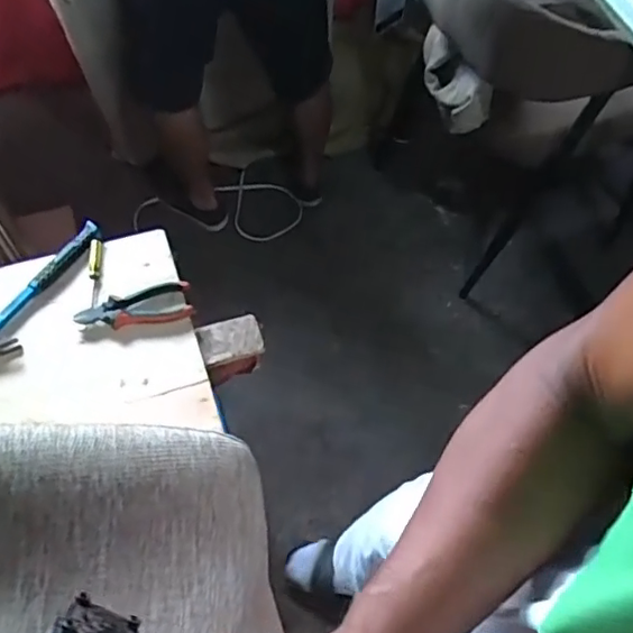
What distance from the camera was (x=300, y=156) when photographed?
1.799 metres

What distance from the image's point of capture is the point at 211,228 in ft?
5.756

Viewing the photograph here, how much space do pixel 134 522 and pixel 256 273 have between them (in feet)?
3.288

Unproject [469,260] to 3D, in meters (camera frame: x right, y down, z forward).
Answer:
(0.389, -0.141, 1.640)

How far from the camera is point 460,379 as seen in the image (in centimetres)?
154.2

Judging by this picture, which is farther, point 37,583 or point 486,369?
point 486,369

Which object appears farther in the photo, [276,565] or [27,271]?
[276,565]

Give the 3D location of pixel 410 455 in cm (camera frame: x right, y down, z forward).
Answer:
(20.5, 30.3, 141.0)

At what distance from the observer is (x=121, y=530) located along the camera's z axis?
2.166 feet

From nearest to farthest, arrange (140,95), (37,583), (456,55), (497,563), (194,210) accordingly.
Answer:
(497,563) < (37,583) < (456,55) < (140,95) < (194,210)

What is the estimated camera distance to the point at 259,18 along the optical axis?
1336 mm

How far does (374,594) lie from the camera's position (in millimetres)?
354

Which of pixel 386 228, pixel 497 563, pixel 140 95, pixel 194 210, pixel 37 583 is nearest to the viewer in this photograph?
pixel 497 563

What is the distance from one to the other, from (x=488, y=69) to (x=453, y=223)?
53.3 cm

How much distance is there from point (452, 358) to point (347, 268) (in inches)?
13.26

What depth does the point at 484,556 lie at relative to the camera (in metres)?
0.358

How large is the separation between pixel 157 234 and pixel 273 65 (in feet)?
2.066

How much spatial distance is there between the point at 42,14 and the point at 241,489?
152.4cm

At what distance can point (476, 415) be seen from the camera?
0.396 m

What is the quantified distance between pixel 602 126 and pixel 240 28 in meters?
0.757

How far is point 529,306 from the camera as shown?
5.416 feet

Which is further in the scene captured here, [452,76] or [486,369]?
[486,369]

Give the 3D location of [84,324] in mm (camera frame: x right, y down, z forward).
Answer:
(-348, 13, 965)
